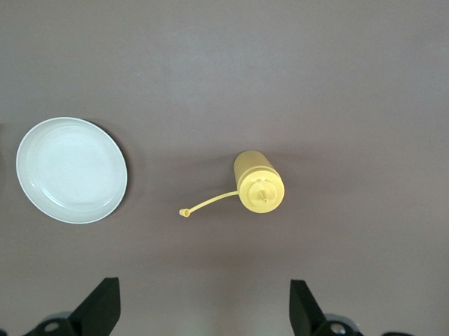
| required lateral move for the yellow squeeze bottle near (259, 182) | Right. |
| TCP to the yellow squeeze bottle near (259, 182) along tool axis | 22.3 cm. |
